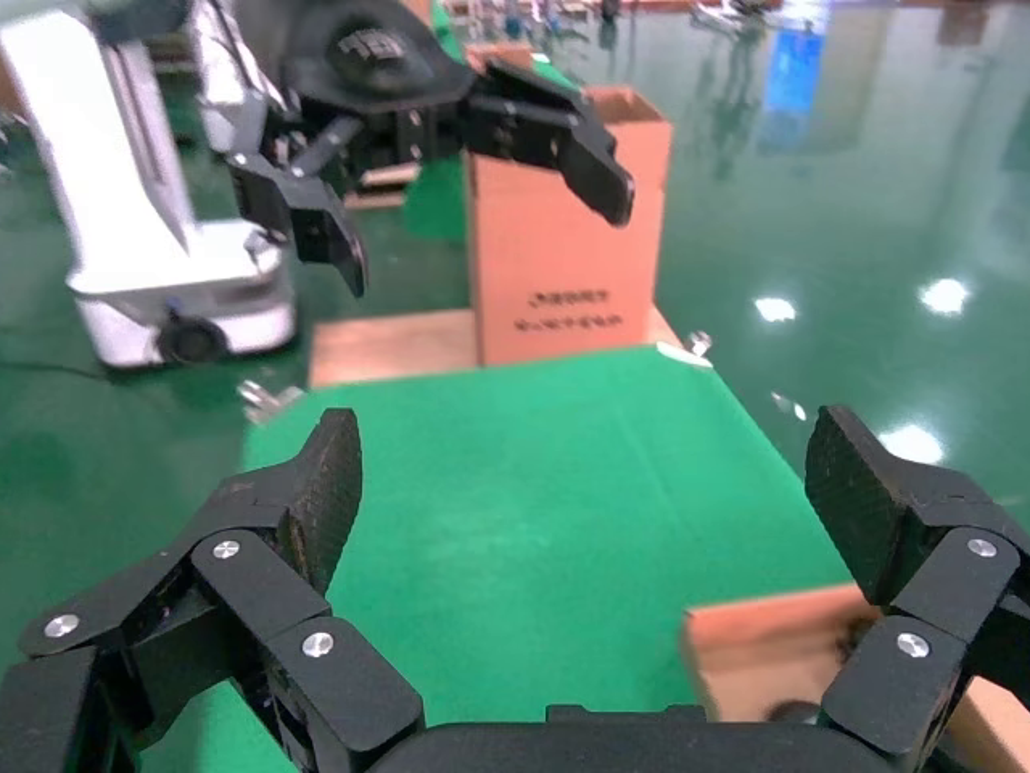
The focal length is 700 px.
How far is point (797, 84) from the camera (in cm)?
450.4
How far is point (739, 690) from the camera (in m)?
0.551
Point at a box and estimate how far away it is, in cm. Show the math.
Location: (565, 269)
Endpoints: (469, 231), (662, 218)
Apparent span = √((662 - 469)² + (231 - 218)²) = 193 px
Actual span ≈ 41.0 cm
Depth = focal length × actual span / apparent span = 700 × 41.0 / 193 = 148.7 cm
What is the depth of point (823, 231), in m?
2.780
